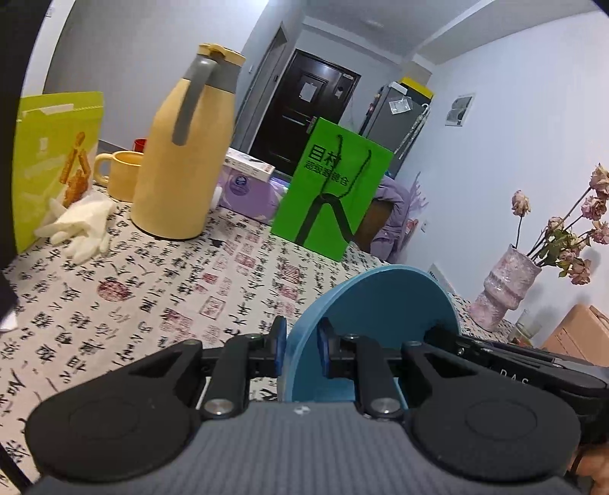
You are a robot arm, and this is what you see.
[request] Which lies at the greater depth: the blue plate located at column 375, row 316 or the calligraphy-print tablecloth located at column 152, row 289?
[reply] I think the calligraphy-print tablecloth.
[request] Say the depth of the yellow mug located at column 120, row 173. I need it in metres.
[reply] I'd estimate 0.442 meters.
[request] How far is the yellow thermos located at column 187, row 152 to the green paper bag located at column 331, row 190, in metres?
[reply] That's roughly 0.316 meters.
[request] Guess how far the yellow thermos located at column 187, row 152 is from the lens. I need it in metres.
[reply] Roughly 0.371 meters from the viewpoint.
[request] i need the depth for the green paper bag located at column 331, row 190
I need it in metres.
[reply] I'd estimate 0.589 meters.
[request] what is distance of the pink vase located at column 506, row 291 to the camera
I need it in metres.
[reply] Around 0.634 meters.
